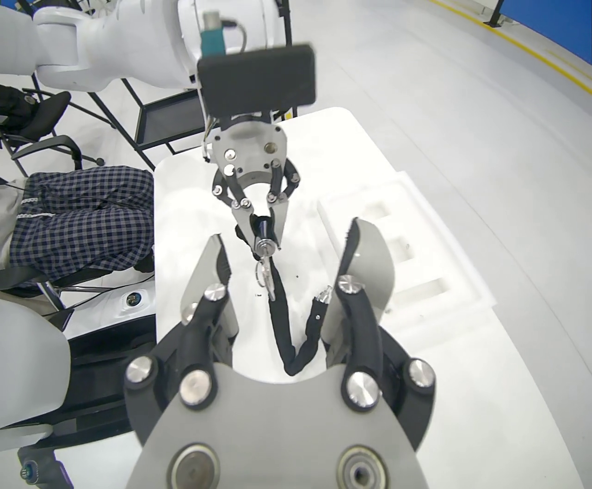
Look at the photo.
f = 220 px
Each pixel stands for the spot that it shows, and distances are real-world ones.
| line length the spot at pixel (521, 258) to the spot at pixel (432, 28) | 2.595 meters. |
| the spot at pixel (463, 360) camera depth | 0.336 meters. |
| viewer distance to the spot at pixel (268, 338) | 0.391 meters. |
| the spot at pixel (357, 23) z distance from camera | 2.370 meters. |
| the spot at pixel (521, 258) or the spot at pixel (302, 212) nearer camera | The spot at pixel (302, 212). |
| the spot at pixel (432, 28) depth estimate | 2.161 meters. |
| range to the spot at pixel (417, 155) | 1.353 meters. |
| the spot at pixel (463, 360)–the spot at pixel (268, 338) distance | 0.329 meters. |
